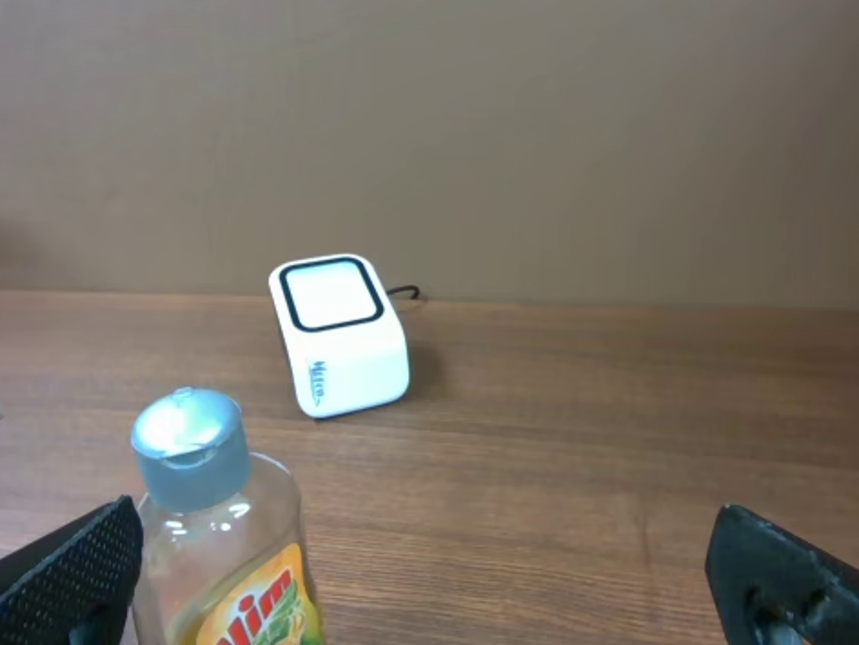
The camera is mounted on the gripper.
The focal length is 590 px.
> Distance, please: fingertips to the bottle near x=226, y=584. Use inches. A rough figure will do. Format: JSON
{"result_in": 5}
